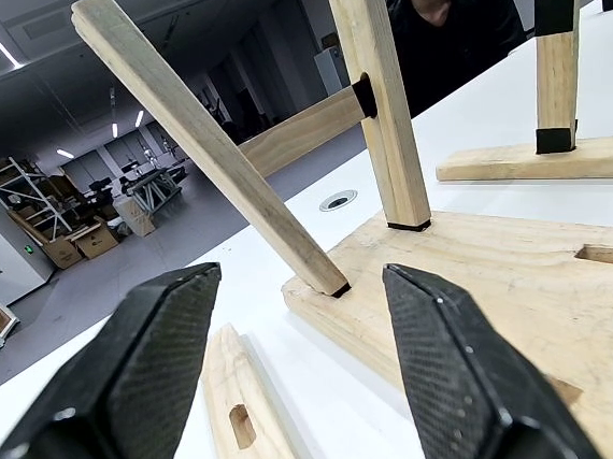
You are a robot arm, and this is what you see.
Say the depth of the surface at (151, 339). I need it in cm. No need to be exact. Return JSON.

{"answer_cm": 6}

Calculate the distance from the surface at (564, 327) to the surface at (540, 261). I need it in cm. No need to be exact. Return JSON.

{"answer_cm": 5}

Check whether the distance from the camera to the surface at (507, 142) exceeds 64 centimetres. Return JSON.

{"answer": false}

The surface at (540, 261): less than 12 centimetres from camera? Return JSON.

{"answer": false}

